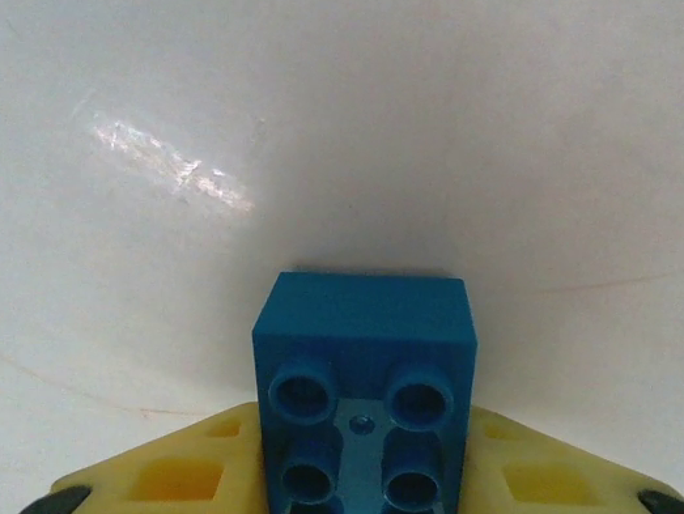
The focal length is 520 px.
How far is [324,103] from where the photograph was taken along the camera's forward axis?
8.1 cm

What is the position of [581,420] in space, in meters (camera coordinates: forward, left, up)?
(0.100, -0.047, -0.032)

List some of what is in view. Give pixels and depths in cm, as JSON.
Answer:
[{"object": "blue lego", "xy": [364, 366], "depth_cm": 7.5}]

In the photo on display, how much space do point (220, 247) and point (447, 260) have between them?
0.041 metres

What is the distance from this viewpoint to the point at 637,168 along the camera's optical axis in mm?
80

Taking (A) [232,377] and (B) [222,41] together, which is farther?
(A) [232,377]

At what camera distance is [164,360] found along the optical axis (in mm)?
105

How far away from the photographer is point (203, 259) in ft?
0.310

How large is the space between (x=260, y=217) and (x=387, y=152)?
25 millimetres

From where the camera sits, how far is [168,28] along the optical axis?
79 millimetres

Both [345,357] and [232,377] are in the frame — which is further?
[232,377]

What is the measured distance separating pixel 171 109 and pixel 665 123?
0.078 meters

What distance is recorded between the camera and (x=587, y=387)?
9.7 centimetres

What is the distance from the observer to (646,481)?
65 millimetres

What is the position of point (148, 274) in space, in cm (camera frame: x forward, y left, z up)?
(9.7, 3.6, -0.3)

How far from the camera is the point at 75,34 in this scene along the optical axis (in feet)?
0.264

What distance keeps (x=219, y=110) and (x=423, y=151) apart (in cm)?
3.3
